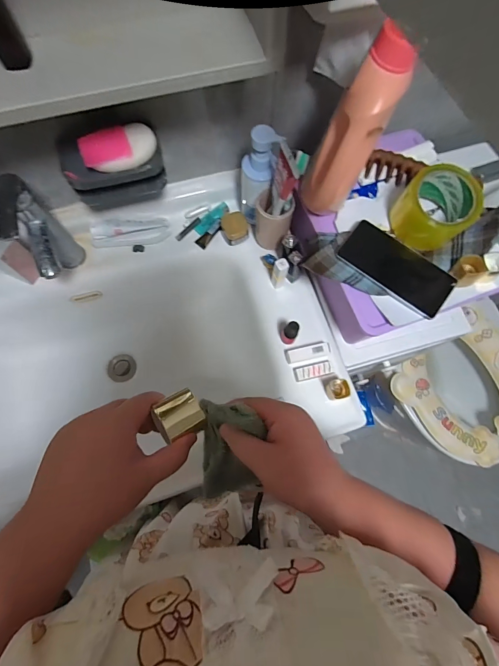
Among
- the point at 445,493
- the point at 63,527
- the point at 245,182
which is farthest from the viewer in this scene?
the point at 445,493

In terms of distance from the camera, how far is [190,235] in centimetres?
62.4

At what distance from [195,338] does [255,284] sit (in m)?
0.167

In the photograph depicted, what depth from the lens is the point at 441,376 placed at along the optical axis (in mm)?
1146

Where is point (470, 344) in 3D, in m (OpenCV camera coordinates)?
(0.654, 0.034, 0.997)

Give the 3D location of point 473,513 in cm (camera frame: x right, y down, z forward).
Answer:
(83.7, 67.7, 126.2)

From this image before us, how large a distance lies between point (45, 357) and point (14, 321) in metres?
0.088

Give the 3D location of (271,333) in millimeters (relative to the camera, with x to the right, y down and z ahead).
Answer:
(38, 1, 594)

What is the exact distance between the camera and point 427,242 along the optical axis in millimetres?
496

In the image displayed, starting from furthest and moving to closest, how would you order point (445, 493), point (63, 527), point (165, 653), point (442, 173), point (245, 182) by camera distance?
point (445, 493) > point (245, 182) > point (442, 173) > point (63, 527) > point (165, 653)

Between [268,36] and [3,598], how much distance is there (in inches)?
24.84

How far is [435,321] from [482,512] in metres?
1.103

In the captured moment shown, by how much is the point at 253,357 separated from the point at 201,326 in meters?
0.122

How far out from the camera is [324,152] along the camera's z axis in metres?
0.433

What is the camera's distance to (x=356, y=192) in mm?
530

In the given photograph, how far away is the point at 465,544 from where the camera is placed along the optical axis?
272 millimetres

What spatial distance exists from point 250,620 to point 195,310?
53.4 centimetres

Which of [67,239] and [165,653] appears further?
[67,239]

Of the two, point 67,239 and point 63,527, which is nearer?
point 63,527

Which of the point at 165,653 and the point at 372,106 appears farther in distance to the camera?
the point at 372,106

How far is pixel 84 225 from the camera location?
0.606 m

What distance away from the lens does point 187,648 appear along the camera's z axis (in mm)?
164

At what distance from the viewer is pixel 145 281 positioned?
63.8cm
